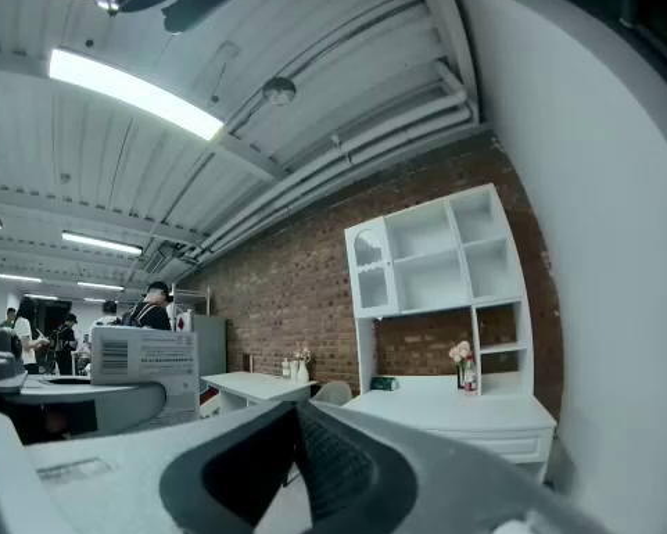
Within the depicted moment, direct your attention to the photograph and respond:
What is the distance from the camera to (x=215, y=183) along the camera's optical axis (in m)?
2.167

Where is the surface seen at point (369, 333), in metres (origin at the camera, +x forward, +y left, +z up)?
(1.534, -0.280, -0.492)

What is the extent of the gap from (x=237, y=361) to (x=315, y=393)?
131.0 centimetres

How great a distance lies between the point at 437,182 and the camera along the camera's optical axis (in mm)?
1630

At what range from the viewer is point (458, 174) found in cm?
155.4

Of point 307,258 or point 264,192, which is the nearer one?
point 307,258

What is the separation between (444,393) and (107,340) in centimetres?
150.8

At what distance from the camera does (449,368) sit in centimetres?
129.8

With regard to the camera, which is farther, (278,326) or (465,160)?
(278,326)

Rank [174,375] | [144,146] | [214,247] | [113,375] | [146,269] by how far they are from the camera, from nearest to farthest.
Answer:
[113,375]
[174,375]
[144,146]
[214,247]
[146,269]

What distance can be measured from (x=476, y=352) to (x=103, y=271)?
6668mm

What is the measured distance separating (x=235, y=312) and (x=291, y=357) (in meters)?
1.185

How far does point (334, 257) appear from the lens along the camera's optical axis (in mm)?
1992

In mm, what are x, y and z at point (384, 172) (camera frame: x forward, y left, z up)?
(1907, -482, 867)

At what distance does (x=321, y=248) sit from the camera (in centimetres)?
209.8

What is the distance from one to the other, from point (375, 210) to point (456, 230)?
31.68 inches

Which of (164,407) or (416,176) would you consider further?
(416,176)

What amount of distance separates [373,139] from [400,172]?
14.42 inches

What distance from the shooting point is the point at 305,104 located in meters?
1.572

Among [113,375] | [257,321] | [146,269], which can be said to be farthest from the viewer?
[146,269]

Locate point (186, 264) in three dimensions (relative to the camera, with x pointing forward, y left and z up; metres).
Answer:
(3.375, 2.738, 0.126)

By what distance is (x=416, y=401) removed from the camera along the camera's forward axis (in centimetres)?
102.9

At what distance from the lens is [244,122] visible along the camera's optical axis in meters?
1.602
